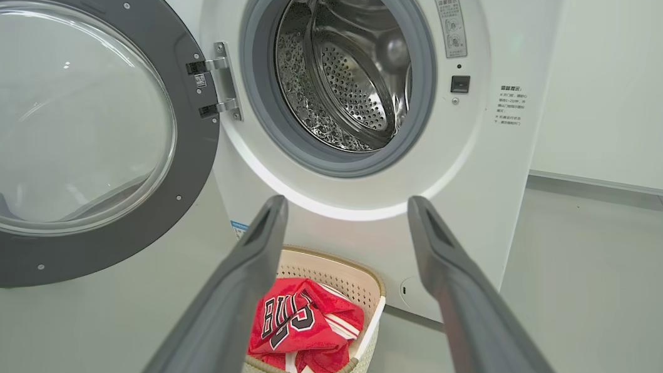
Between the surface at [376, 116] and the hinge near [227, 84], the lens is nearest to the hinge near [227, 84].
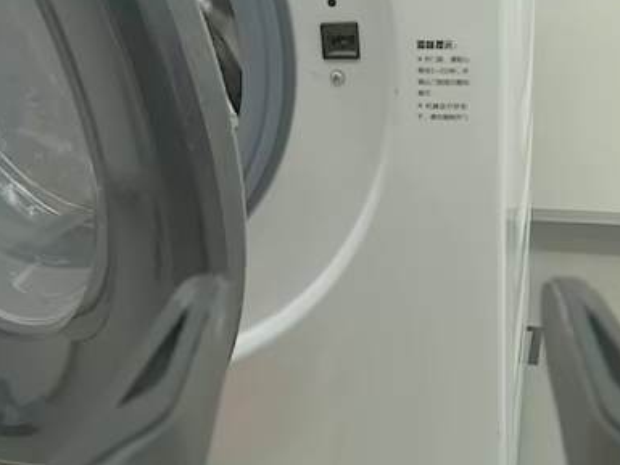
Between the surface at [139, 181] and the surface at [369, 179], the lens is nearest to the surface at [139, 181].
